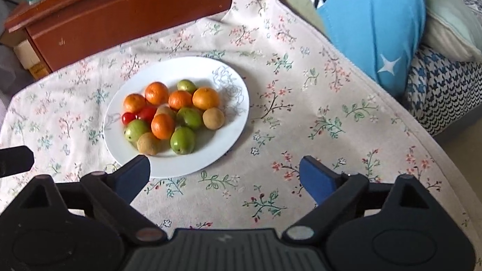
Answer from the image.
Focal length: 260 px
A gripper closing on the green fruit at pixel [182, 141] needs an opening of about 2.9 cm.
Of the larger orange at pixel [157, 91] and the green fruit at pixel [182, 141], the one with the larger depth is the larger orange.
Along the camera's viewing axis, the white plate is 38.2 cm out.
